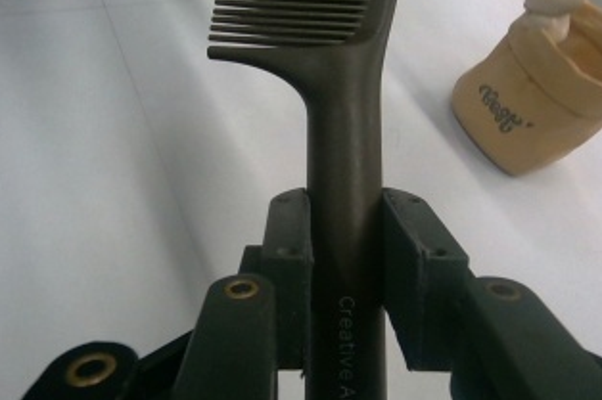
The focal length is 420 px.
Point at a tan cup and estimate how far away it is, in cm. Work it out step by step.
Position in the image: (547, 88)
Opposite edges: (512, 27), (589, 134)
Apparent size = sqrt((589 - 512)**2 + (134 - 27)**2) = 132 px
True size ~ 7.2 cm
Distance from the camera = focal length * true size / apparent size = 420 * 7.2 / 132 = 22.9 cm
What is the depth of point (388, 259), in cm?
8.5
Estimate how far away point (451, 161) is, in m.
0.261
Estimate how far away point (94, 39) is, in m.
0.247
